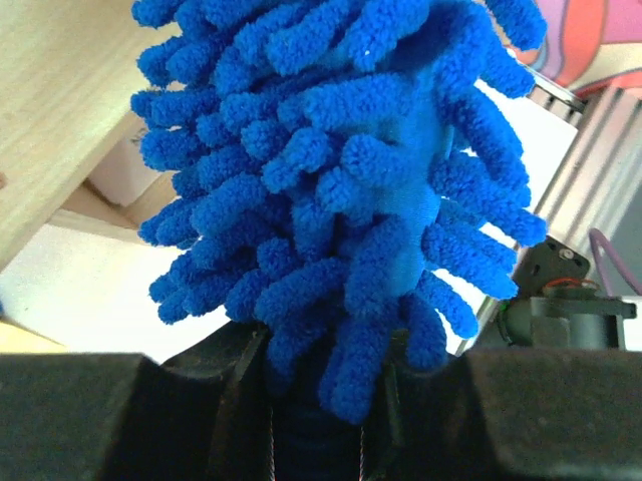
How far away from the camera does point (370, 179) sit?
0.07 m

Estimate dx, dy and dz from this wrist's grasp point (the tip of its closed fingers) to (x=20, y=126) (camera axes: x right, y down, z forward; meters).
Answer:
(-0.148, -0.074, 0.044)

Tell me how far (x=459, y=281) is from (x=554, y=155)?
7.62 inches

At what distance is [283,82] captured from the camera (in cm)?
7.7

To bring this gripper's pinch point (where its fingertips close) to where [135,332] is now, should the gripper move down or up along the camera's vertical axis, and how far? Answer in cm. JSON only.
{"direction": "down", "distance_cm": 8.2}

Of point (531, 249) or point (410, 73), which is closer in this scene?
point (410, 73)

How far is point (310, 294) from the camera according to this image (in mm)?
79

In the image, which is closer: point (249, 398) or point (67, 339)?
point (249, 398)

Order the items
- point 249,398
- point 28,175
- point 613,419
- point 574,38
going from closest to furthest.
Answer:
1. point 613,419
2. point 249,398
3. point 28,175
4. point 574,38

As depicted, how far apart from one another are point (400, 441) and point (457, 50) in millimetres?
67

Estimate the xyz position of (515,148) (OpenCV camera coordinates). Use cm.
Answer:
(3.6, -1.7, 7.3)

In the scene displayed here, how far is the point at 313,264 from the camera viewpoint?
0.08 metres

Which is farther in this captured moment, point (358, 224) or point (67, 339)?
point (67, 339)

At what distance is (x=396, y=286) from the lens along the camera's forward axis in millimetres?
80

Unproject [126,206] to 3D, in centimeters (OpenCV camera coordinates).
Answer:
(-15.5, -2.7, 31.3)

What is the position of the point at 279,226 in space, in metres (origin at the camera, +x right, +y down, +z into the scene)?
(-0.009, -0.003, 0.082)

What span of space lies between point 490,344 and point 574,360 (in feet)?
1.48

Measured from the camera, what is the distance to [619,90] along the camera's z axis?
19.11 inches

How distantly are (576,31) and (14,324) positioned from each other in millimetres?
705

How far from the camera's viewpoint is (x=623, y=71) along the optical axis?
0.46 m

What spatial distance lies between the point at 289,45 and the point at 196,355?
61 millimetres

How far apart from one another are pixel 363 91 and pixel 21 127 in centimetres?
20.3

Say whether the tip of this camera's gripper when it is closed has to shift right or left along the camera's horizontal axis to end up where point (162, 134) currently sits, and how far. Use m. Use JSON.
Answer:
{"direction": "left", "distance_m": 0.032}

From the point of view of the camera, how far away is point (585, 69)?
486 mm

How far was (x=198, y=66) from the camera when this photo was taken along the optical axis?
80mm

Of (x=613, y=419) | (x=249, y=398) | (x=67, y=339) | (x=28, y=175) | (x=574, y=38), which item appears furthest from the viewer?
(x=574, y=38)

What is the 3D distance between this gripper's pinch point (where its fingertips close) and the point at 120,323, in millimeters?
360
